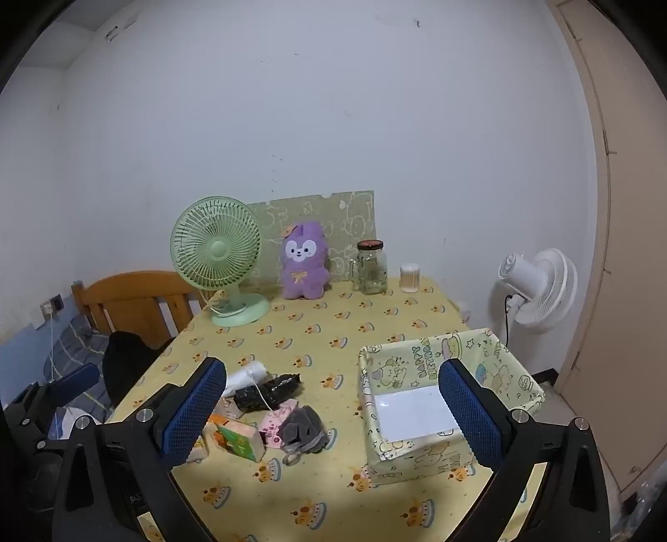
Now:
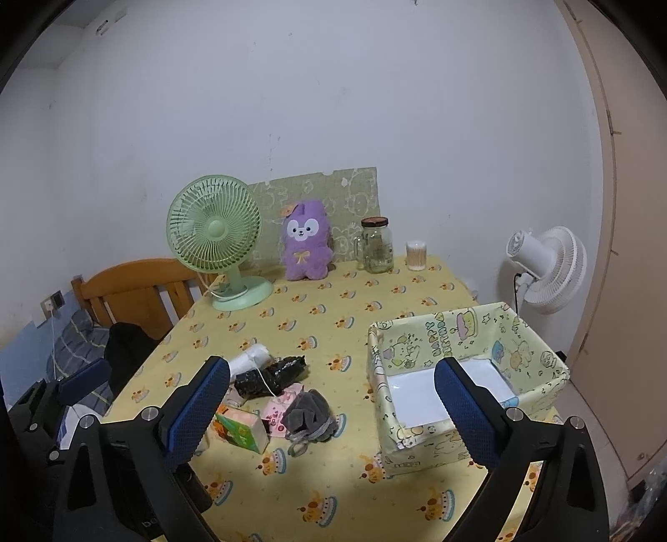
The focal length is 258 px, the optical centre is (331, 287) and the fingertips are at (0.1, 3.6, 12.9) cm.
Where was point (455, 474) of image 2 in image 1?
[435, 485]
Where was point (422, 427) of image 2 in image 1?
[402, 441]
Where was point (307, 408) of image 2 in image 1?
[301, 422]
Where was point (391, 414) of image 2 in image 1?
[375, 429]
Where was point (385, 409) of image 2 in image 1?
[370, 425]
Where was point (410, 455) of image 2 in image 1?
[392, 466]
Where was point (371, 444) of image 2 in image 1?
[359, 456]
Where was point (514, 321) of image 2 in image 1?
[496, 346]
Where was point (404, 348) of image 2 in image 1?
[392, 370]
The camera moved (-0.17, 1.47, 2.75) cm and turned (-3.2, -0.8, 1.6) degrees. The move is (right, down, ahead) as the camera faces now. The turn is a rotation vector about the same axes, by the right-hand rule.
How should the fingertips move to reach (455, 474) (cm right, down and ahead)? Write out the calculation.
Same point in image 1: (435, 485)
Lens distortion: too large to triangulate
Depth ≈ 19.1 cm
Right of the camera ≈ 12.9 cm
Down from the camera ≈ 19.4 cm
Offset = (right, down, depth) - fingertips = (12.9, 19.4, 19.1) - (0.1, 3.6, 12.9) = (12.8, 15.8, 6.2) cm
Between the fingers? no
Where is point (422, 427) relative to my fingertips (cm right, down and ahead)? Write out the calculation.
Same point in image 1: (402, 441)
Lens distortion: too large to triangulate
Depth ≈ 16.5 cm
Right of the camera ≈ 6.9 cm
Down from the camera ≈ 10.6 cm
Offset = (right, down, depth) - fingertips = (6.9, 10.6, 16.5) - (0.1, 3.6, 12.9) = (6.8, 7.0, 3.6) cm
Between the fingers? no
